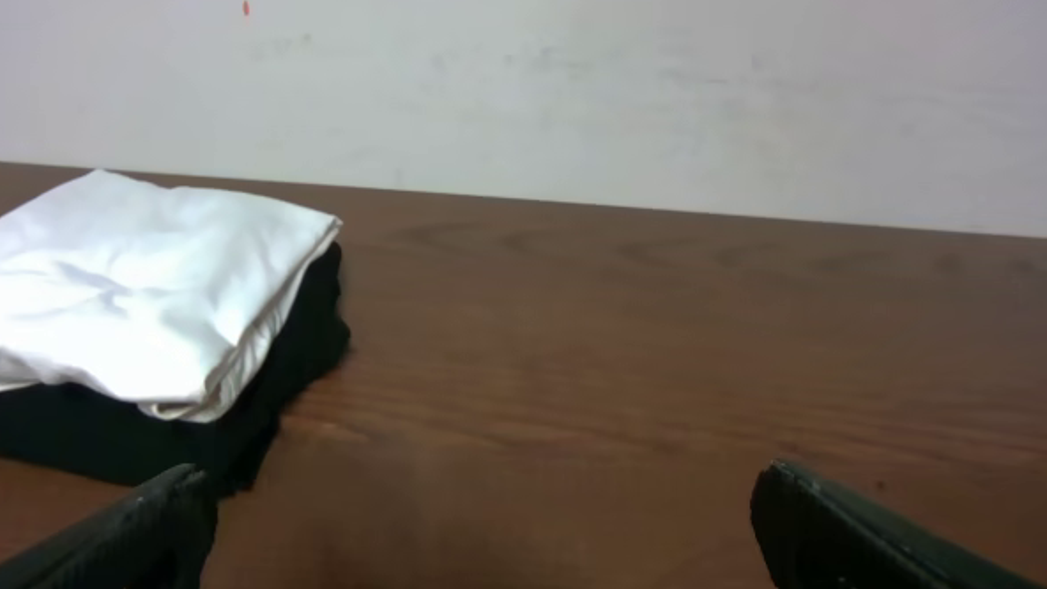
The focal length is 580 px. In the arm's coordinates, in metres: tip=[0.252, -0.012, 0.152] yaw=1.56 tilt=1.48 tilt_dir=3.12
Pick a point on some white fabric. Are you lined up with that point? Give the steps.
White fabric: at (119, 289)
Going straight down, the gripper lands: below the image
Gap right in the image ≈ -0.170 m
Gap up in the image ≈ 0.170 m
Image right, in the arm's axes = (cos(yaw), sin(yaw)) = (cos(1.56), sin(1.56)) = (0.011, 1.000)
Image up, in the arm's axes = (-sin(yaw), cos(yaw)) = (-1.000, 0.011)
Move = gap right · image right + gap up · image up = -0.170 · (0.011, 1.000) + 0.170 · (-1.000, 0.011) = (-0.172, -0.168) m
Goal = tip + move = (0.252, -0.012) + (-0.172, -0.168) = (0.080, -0.180) m
Distance to move = √((-0.172)² + (-0.168)²) = 0.240 m
Lined up (within 0.02 m)? 0.240 ≥ 0.02, so no
